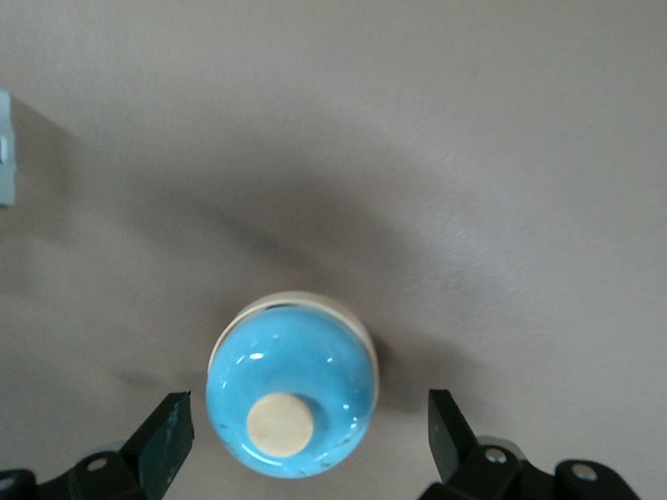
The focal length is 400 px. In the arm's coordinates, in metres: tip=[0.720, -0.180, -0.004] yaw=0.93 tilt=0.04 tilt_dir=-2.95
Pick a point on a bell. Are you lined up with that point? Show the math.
Bell: pixel (292, 385)
Spot straight below the gripper: (309, 398)
Error right in the picture ≈ -0.002 m
Error up in the picture ≈ 0.021 m
Picture right, in the arm's axes = (cos(yaw), sin(yaw)) = (cos(0.93), sin(0.93)) = (0.598, 0.802)
Picture up, in the arm's axes = (-sin(yaw), cos(yaw)) = (-0.802, 0.598)
Move = error right × picture right + error up × picture up = -0.002 × (0.598, 0.802) + 0.021 × (-0.802, 0.598) = (-0.018, 0.011) m
Goal = tip + move = (0.720, -0.180) + (-0.018, 0.011) = (0.702, -0.169) m
Distance to move = √((-0.018)² + 0.011²) = 0.021 m
Lined up (within 0.02 m)? 0.021 ≥ 0.02, so no
